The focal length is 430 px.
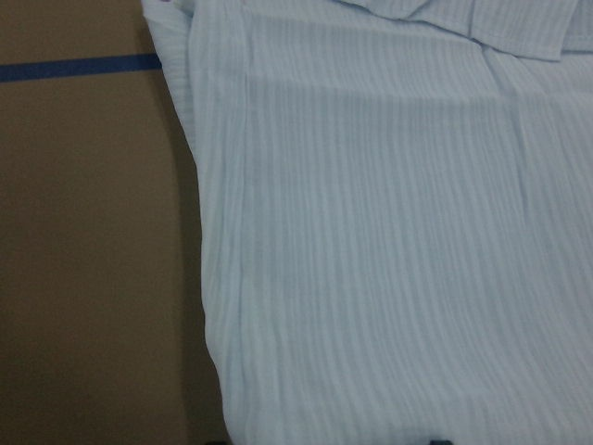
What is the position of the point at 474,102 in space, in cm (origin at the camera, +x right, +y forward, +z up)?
(9.6, 23.3, 6.6)

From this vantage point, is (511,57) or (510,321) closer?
(510,321)

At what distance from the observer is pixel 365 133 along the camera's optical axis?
219mm

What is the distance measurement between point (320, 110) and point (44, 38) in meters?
0.145

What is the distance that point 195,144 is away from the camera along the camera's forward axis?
19.7 centimetres

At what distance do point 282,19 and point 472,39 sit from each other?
0.112 meters

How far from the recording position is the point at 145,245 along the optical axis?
0.622 feet

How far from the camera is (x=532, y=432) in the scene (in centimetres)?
17.8

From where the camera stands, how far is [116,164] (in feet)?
0.658

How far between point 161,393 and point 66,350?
0.136 feet

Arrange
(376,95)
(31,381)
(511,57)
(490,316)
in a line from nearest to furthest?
(31,381) < (490,316) < (376,95) < (511,57)

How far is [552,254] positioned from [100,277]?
0.685ft

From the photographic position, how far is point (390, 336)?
186 mm

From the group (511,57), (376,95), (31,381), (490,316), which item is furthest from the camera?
(511,57)

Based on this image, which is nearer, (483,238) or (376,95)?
(483,238)

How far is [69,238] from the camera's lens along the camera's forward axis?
187 mm

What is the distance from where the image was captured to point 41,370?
167 millimetres

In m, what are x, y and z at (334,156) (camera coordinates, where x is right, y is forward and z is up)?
(0.019, 0.212, 0.034)

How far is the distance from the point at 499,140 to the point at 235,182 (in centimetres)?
14.1

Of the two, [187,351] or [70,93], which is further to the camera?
[70,93]

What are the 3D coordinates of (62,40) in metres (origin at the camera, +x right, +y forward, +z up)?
(-0.120, 0.219, 0.094)

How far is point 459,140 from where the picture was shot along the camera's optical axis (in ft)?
0.735

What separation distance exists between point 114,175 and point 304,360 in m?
0.119
